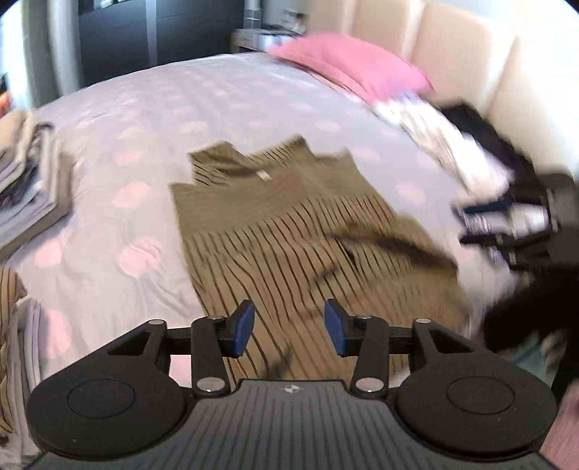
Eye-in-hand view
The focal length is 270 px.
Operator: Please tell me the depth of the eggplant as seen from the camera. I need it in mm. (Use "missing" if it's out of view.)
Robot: missing
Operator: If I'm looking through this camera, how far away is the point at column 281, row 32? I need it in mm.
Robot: 1369
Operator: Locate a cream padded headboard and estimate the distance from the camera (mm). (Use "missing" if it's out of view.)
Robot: column 452, row 43, 727 millimetres
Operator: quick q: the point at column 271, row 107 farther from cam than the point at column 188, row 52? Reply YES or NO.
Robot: NO
